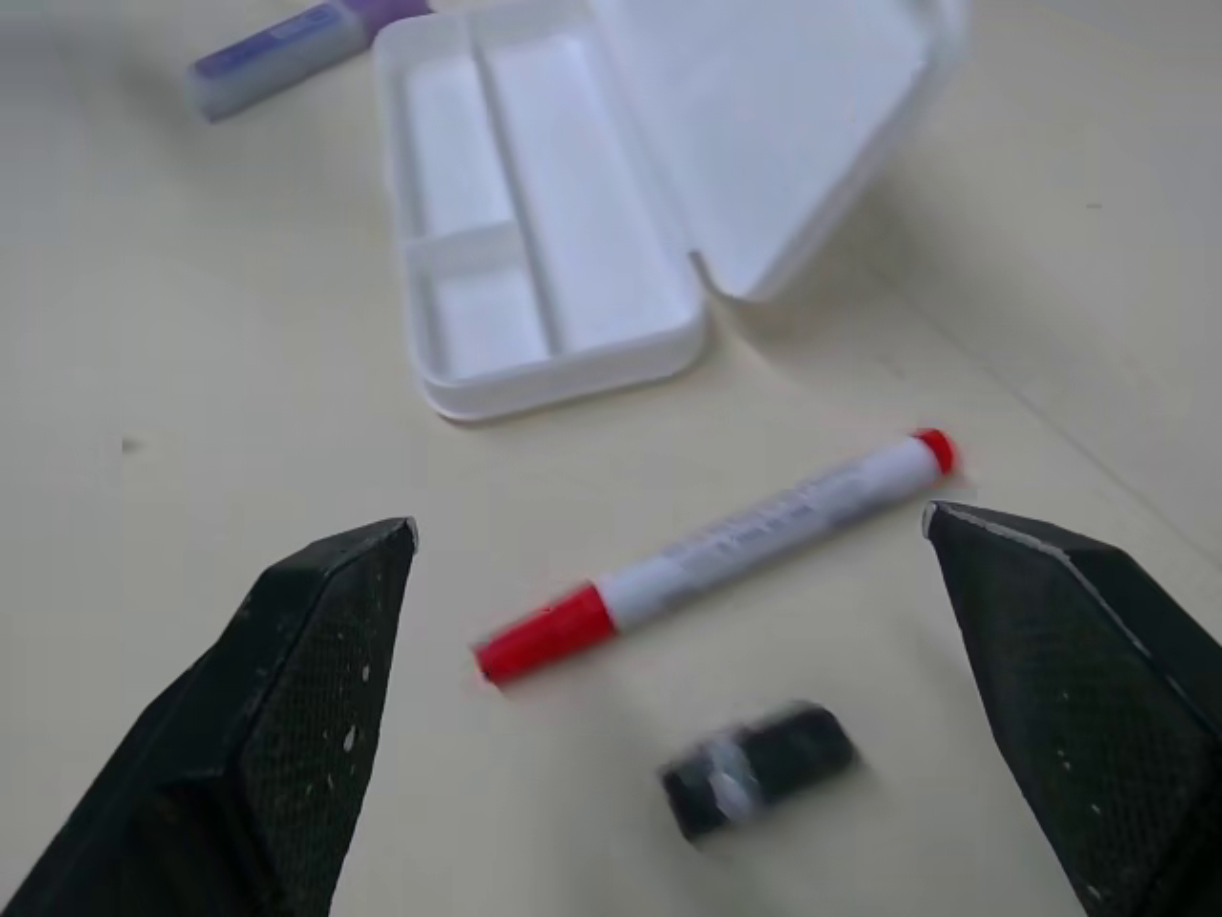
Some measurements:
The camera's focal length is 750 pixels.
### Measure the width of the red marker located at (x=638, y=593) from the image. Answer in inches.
It measures about 0.5 inches.

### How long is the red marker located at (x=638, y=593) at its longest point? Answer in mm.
Around 133 millimeters, longest side.

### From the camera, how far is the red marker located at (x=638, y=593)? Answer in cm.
I'd estimate 18.0 centimeters.

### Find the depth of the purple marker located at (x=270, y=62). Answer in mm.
About 307 millimeters from the camera.

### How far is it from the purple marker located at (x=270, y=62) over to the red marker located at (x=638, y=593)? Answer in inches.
11.0 inches or so.

